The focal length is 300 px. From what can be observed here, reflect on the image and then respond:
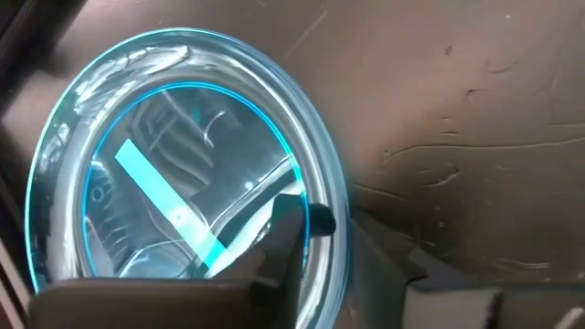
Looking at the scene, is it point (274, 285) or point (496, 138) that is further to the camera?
point (496, 138)

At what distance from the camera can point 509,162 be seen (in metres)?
0.090

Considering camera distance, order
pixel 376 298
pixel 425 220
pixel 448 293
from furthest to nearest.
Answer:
pixel 425 220, pixel 376 298, pixel 448 293

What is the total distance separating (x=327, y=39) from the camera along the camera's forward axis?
0.108m

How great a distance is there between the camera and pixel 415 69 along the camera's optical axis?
9.8 cm

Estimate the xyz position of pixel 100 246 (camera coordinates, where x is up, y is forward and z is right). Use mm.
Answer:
(-38, 142, -95)

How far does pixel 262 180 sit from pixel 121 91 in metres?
0.084

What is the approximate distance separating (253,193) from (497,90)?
0.090 meters

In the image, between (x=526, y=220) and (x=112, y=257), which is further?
(x=112, y=257)

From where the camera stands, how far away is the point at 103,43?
0.475 ft

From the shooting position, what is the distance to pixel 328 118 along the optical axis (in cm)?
10.9

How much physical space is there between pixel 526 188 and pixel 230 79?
11.0 cm

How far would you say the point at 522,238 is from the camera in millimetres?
90

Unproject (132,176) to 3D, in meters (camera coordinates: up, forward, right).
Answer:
(-0.004, 0.139, -0.077)

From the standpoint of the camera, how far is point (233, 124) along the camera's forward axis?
0.400ft

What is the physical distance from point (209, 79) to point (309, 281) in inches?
3.55

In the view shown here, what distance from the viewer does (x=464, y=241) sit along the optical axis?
9.5 centimetres

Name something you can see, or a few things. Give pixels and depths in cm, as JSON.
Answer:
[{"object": "small translucent blue dish", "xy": [183, 183], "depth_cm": 13.0}]
